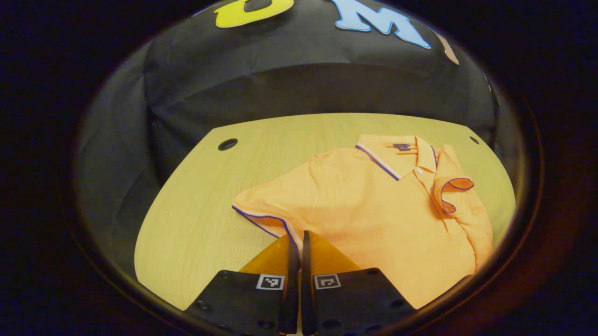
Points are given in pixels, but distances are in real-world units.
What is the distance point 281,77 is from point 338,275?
49.3 cm

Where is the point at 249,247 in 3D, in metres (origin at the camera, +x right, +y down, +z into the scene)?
(-0.058, 0.101, 0.146)

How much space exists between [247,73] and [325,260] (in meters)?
0.525

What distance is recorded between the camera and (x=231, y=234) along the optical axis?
0.159 m

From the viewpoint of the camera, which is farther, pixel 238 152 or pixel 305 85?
pixel 305 85

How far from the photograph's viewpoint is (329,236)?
145 mm

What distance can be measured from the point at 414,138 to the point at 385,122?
111mm

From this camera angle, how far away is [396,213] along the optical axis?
0.154 meters

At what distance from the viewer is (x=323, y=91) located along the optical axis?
0.386m

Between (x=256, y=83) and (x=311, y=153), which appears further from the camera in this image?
(x=256, y=83)

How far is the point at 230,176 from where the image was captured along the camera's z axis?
0.245 m

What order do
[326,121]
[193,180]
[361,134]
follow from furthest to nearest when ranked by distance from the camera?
[326,121]
[361,134]
[193,180]

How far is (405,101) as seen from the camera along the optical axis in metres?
0.364

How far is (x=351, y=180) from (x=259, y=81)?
41.7cm

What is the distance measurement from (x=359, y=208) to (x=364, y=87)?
415 mm

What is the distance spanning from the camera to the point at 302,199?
0.186m

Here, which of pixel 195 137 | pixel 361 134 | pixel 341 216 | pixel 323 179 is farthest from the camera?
pixel 195 137

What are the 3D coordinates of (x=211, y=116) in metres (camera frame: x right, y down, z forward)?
(-0.323, -0.227, 0.454)

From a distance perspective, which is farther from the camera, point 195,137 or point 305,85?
point 195,137

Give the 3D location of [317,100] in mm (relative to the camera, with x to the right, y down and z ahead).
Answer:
(57, -245, 408)

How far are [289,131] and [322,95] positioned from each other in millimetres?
185

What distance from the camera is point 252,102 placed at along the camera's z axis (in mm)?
422

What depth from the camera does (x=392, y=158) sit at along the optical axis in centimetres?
23.2
